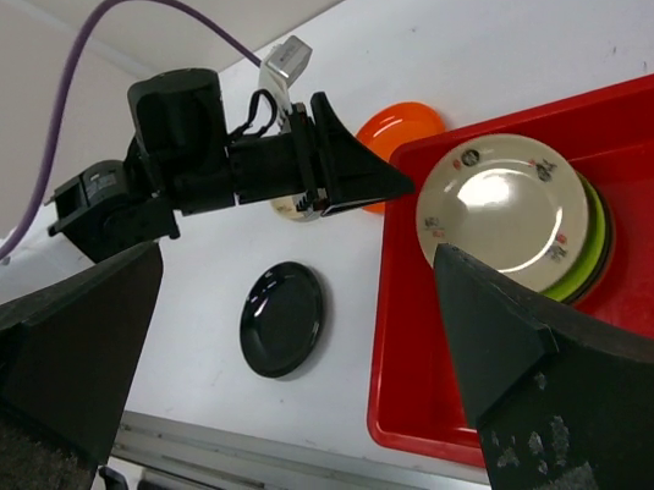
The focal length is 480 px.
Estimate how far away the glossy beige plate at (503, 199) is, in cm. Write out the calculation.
Actual size ~ 14.8 cm
Edges: (424, 184), (587, 230)
Apparent size = sqrt((587 - 424)**2 + (230 - 184)**2) = 169 px
Depth = focal length * actual size / apparent size = 480 * 14.8 / 169 = 42.0 cm
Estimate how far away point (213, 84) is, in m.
0.355
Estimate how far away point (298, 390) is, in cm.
57.7
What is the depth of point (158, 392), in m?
0.769
